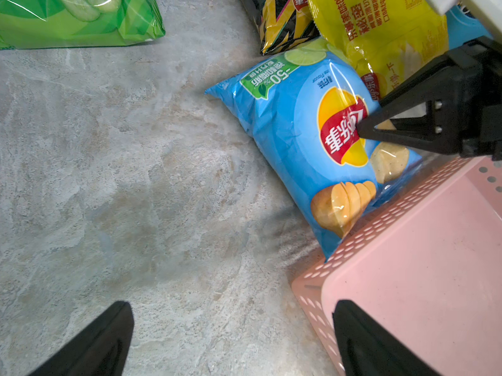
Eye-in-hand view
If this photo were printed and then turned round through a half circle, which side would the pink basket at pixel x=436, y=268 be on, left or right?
left
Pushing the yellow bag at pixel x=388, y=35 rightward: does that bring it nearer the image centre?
no
